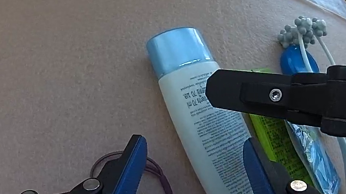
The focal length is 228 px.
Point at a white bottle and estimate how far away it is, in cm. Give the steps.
Pixel: (190, 124)
Opposite edges: (181, 141), (241, 114)
Apparent size = √((241 - 181)² + (141 - 114)²) = 66 px
Actual size ≈ 4.0 cm
Distance = focal length × actual size / apparent size = 228 × 4.0 / 66 = 13.8 cm
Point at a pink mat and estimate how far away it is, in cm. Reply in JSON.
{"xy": [28, 50], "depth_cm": 12.5}
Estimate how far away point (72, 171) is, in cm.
10.7
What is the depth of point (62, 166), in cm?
10.5
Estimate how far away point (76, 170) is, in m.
0.108
